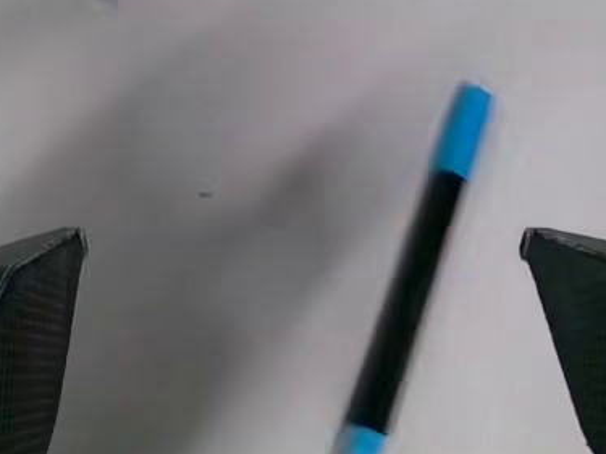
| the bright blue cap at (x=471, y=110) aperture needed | 0.013 meters |
